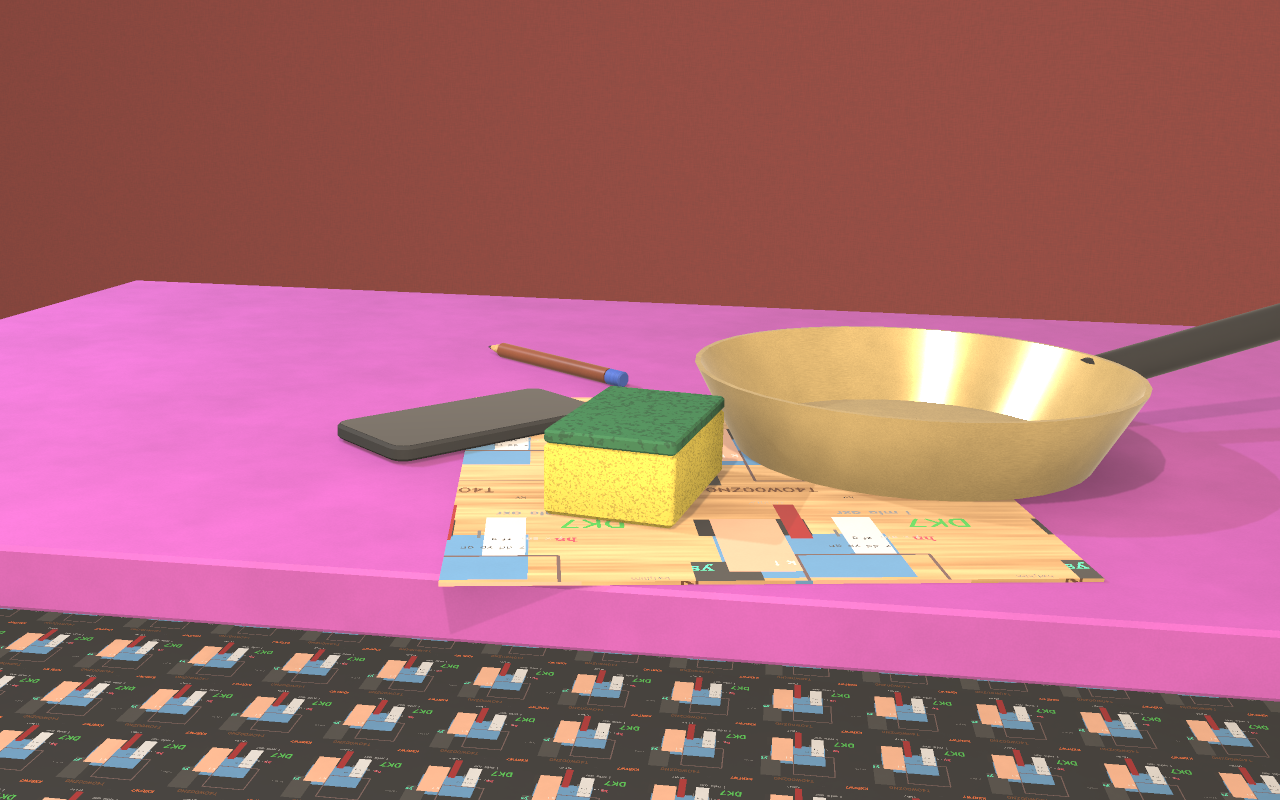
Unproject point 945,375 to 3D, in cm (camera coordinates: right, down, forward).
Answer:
(18.9, -1.5, 78.9)

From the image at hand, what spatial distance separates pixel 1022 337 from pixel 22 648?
6.816ft

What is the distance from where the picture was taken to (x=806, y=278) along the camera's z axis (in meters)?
3.380

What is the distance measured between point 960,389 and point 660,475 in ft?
0.977

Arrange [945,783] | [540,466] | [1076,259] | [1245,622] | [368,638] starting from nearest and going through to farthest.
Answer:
[1245,622]
[540,466]
[945,783]
[368,638]
[1076,259]

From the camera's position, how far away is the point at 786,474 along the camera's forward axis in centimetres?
64.3

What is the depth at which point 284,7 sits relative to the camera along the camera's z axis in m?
3.839

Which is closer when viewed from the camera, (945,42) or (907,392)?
(907,392)

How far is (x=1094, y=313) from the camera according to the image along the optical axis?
3.113m

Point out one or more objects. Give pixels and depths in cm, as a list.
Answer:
- phone (457, 424): 69.3 cm
- sponge (633, 456): 55.7 cm

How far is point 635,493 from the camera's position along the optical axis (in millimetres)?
560

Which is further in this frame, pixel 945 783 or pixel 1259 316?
pixel 945 783

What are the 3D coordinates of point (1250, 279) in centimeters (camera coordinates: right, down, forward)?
(141.9, -28.0, 296.2)

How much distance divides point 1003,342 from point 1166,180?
247.6 cm

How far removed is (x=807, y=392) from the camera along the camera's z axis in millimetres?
782

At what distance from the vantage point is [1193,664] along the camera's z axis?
47.8 centimetres

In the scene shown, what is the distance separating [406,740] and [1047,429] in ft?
5.621

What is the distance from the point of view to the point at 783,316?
43.60 inches
